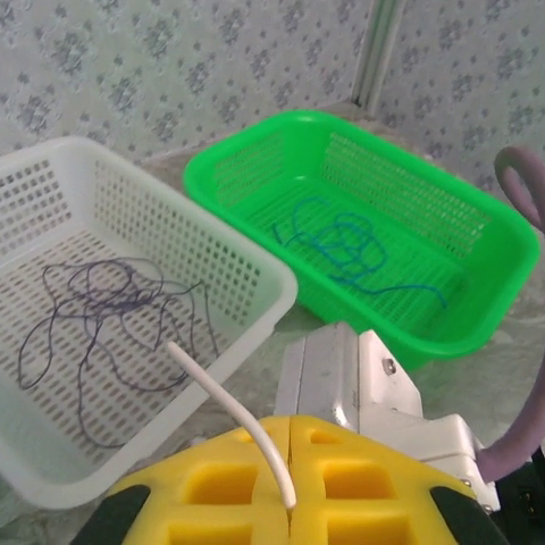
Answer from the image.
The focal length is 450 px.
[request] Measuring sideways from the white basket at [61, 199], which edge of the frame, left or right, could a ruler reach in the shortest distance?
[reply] Left
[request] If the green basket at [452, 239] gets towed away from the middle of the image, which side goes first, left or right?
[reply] Right
